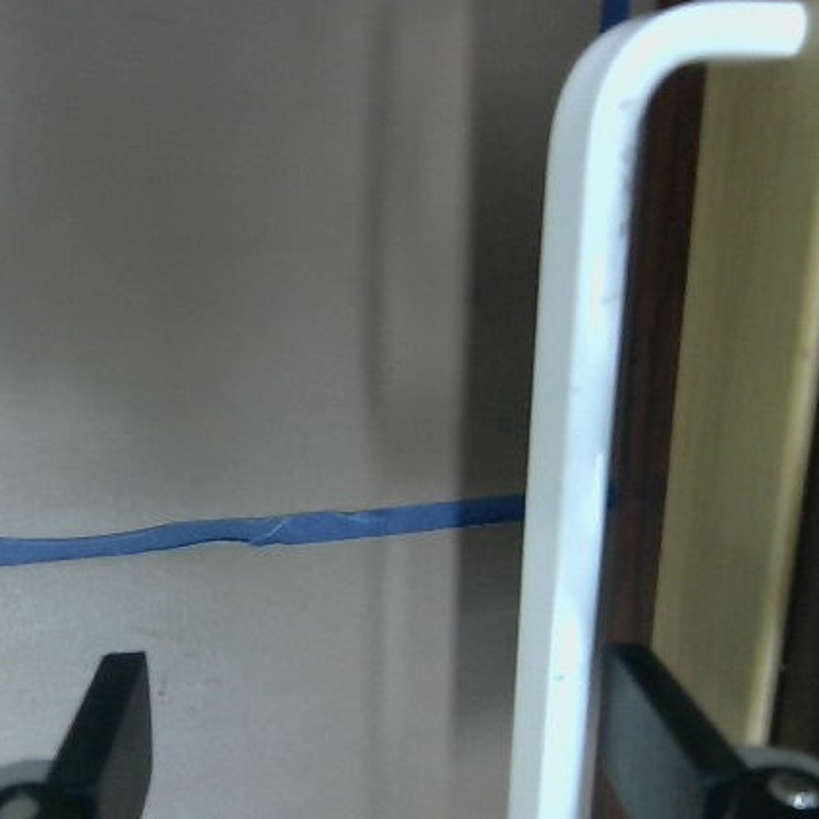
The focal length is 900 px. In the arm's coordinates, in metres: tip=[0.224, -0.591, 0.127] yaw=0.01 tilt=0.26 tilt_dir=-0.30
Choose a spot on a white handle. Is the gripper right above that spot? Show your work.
White handle: pixel (609, 87)
Where the gripper would land: (243, 467)
Offset right in the picture ≈ 0.025 m
Offset up in the picture ≈ 0.099 m
Picture right, in the arm's axes = (cos(yaw), sin(yaw)) = (cos(0.01), sin(0.01)) = (1.000, 0.010)
Picture up, in the arm's axes = (-sin(yaw), cos(yaw)) = (-0.010, 1.000)
Move = offset right × picture right + offset up × picture up = 0.025 × (1.000, 0.010) + 0.099 × (-0.010, 1.000) = (0.024, 0.099) m
New position = tip + move = (0.224, -0.591) + (0.024, 0.099) = (0.248, -0.492) m
Distance to move = √(0.024² + 0.099²) = 0.102 m
Lined up (within 0.02 m)? 0.102 ≥ 0.02, so no
